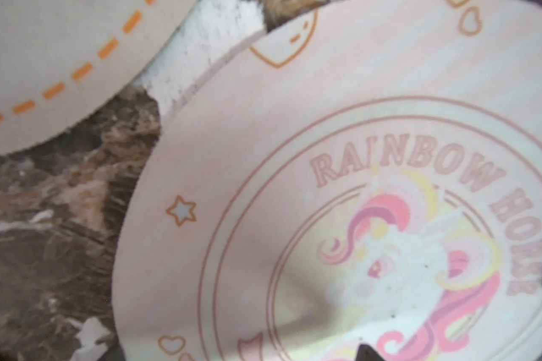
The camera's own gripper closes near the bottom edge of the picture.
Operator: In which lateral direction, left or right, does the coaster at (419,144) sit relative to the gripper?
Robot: Right.
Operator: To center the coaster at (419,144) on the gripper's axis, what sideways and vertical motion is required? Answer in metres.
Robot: Right: 0.053 m, up: 0.063 m.
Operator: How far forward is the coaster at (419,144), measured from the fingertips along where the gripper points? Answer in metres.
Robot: Around 0.021 m.
